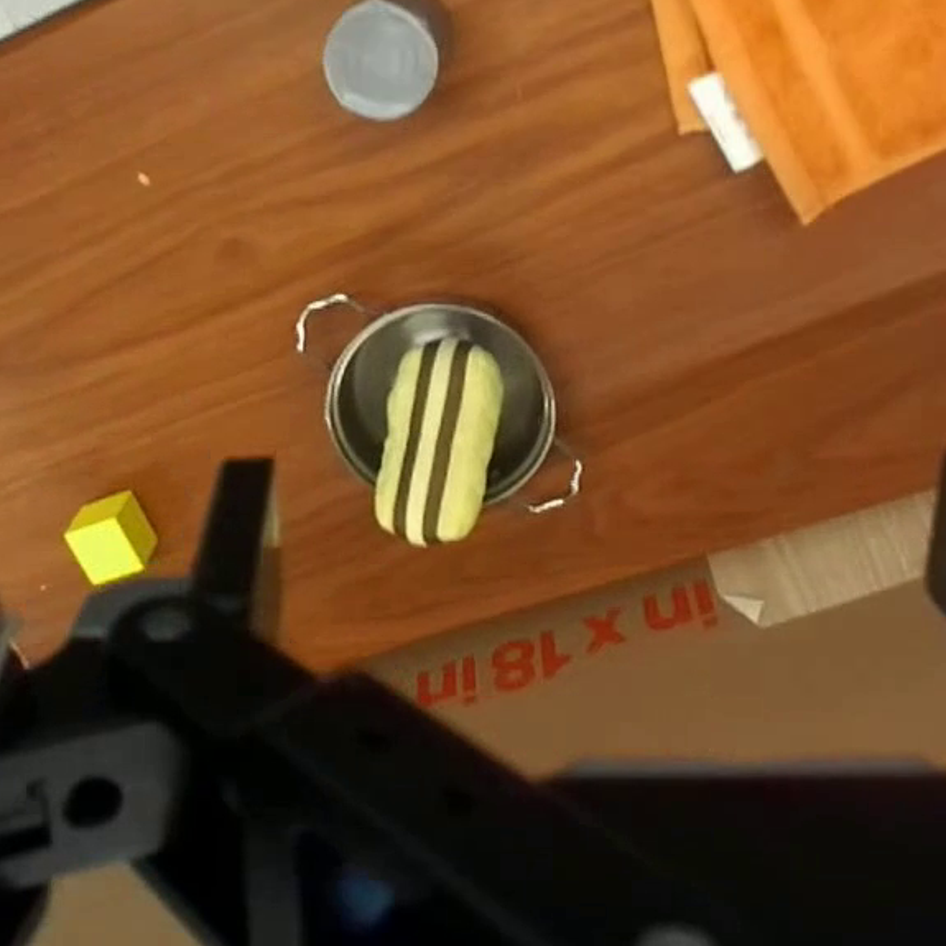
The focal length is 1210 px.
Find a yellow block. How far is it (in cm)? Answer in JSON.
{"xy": [111, 537], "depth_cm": 57.5}
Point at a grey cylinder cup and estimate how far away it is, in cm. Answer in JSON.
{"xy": [382, 60], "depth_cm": 43.9}
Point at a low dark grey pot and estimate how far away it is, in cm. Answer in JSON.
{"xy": [520, 417], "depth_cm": 53.2}
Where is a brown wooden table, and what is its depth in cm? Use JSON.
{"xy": [33, 301], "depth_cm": 56.5}
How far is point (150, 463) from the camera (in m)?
0.591
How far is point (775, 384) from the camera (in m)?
0.531
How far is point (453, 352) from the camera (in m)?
0.512
